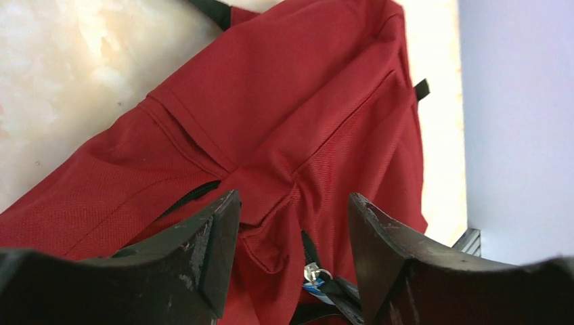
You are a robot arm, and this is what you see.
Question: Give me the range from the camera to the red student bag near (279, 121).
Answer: Somewhere near 201 mm.

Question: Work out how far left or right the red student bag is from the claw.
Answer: Close to 8 mm to the left.

